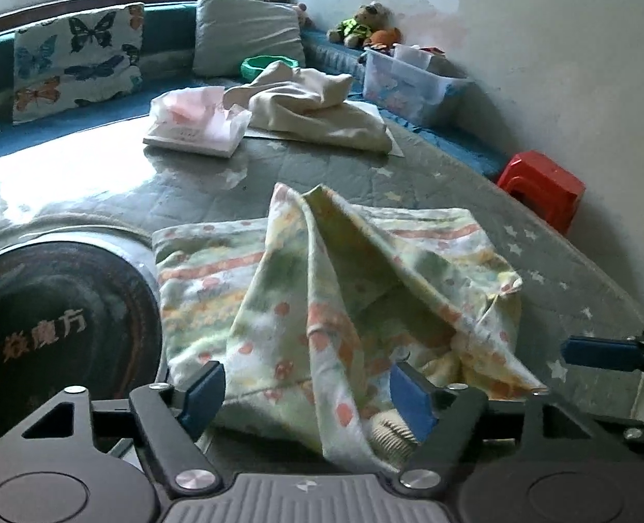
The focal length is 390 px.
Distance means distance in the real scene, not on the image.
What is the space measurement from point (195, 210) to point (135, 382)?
0.190 meters

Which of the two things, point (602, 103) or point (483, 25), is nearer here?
point (602, 103)

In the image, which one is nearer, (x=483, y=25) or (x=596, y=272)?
(x=596, y=272)

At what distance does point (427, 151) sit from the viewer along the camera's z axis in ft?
1.909

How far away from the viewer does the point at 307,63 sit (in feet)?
6.280

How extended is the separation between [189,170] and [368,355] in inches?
11.42

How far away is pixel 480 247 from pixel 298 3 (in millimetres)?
2375

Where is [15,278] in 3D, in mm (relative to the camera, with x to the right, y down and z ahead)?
(-264, 12, 255)

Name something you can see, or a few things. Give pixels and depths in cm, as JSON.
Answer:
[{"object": "grey quilted round table", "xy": [255, 170], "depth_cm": 43.6}, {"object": "cream garment", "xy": [316, 111], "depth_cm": 54.1}, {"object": "plastic box", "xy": [409, 83], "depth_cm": 148.4}, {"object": "red stool", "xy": [541, 186], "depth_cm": 117.6}]

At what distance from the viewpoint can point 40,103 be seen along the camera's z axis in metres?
1.180

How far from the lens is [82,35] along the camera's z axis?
1.199 meters

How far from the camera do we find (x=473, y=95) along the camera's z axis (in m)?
1.555

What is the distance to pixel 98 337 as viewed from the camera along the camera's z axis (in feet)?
0.785

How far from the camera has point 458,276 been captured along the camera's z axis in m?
0.325

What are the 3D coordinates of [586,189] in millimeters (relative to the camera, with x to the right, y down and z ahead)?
(1101, -307, 1305)

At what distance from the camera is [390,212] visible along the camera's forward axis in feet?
1.345

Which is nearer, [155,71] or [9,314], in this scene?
[9,314]

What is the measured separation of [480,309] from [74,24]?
1793 millimetres
